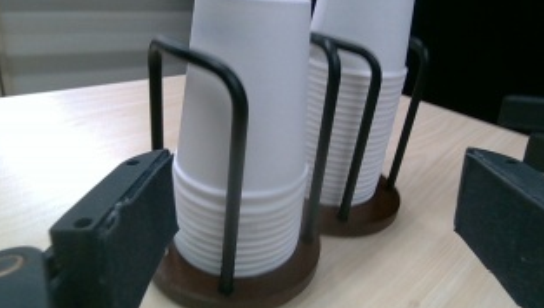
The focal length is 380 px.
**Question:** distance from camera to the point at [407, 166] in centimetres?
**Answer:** ~38 cm

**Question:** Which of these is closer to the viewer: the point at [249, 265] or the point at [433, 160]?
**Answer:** the point at [249, 265]

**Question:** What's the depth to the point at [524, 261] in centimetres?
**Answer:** ~7 cm

